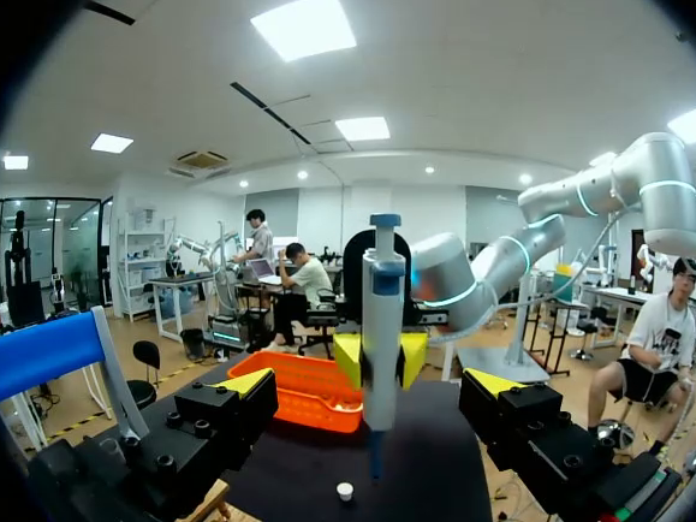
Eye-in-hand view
depth difference (the surface at (178, 177) farther than the surface at (511, 159)) - 1.0 meters.
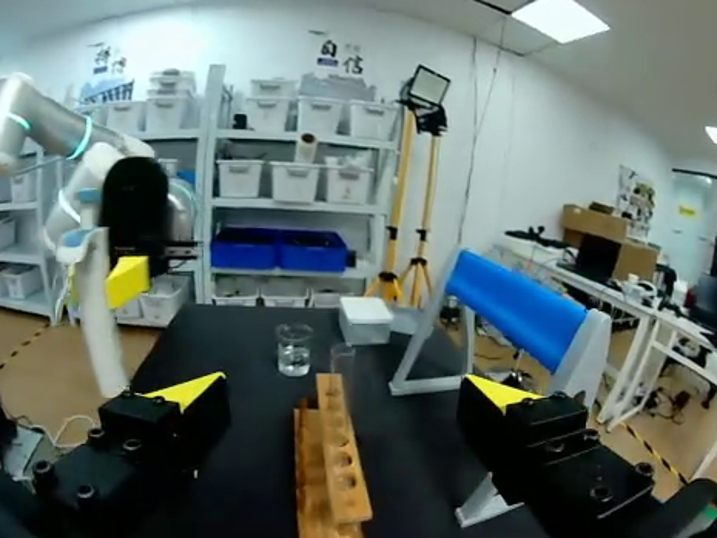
depth difference (the surface at (583, 70) farther than the surface at (242, 28)) - 0.3 meters.
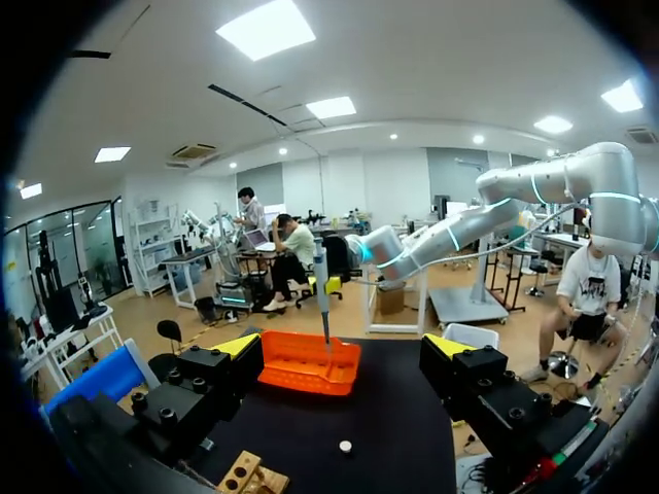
depth difference (the surface at (469, 100) farther than the surface at (300, 374)) - 1.5 meters.
